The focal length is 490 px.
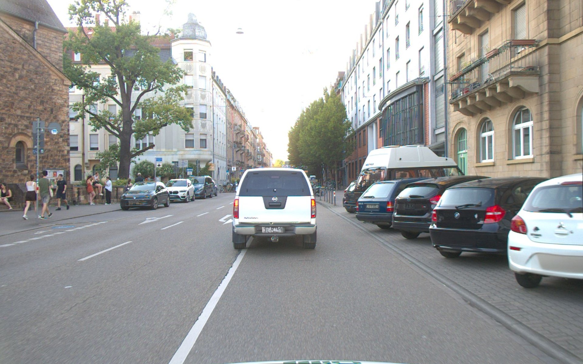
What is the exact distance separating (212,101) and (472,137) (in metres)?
52.8

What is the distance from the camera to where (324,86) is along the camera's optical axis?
66.1 meters

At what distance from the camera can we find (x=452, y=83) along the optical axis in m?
23.0

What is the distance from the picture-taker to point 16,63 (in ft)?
83.5

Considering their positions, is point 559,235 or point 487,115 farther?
point 487,115

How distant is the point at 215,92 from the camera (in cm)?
7425

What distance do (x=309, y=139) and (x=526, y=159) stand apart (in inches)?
1637

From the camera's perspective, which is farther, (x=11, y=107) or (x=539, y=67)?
(x=11, y=107)

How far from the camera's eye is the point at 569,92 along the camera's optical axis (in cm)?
1588

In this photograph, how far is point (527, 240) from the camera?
6.32 metres

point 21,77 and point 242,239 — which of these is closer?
point 242,239

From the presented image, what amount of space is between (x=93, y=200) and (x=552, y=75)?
25.2 m

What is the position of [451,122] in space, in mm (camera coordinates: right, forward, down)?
(8619, 27138, -2969)

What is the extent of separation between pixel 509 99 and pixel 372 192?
816cm

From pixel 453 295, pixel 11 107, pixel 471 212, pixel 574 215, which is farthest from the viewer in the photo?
pixel 11 107

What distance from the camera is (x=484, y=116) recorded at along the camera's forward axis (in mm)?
21824

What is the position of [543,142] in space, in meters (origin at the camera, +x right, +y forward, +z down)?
(8.44, 16.70, -1.20)

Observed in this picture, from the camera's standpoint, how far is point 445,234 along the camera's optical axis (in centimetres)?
855

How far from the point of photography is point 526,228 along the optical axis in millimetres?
6460

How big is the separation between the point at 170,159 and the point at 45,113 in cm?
3632

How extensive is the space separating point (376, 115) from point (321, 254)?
4075 cm

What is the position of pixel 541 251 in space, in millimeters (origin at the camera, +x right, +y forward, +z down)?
(3076, 6146, 860)

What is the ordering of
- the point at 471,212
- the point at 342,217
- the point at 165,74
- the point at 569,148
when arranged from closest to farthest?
1. the point at 471,212
2. the point at 569,148
3. the point at 342,217
4. the point at 165,74
